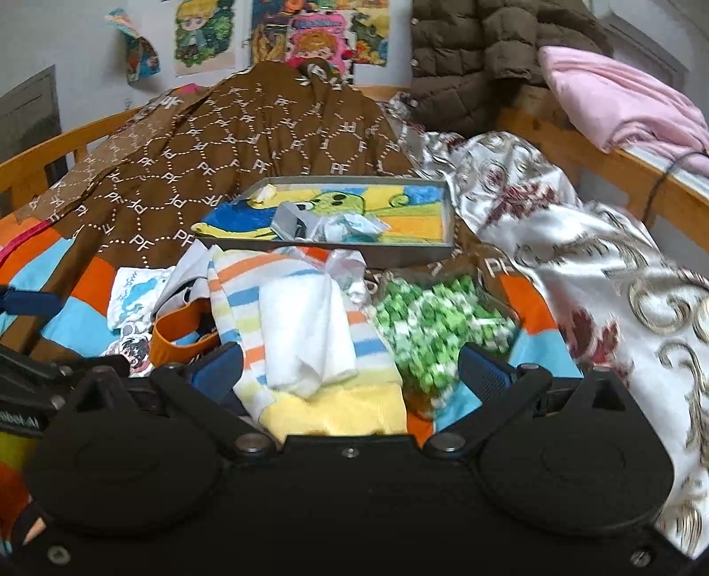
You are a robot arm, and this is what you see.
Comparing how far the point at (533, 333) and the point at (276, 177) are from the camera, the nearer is the point at (533, 333).
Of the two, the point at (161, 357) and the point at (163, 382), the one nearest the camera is the point at (163, 382).
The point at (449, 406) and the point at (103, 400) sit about 27 centimetres from each other.
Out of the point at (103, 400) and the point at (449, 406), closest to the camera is the point at (103, 400).
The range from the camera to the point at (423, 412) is 28 centimetres.
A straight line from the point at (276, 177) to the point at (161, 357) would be 52 centimetres long.
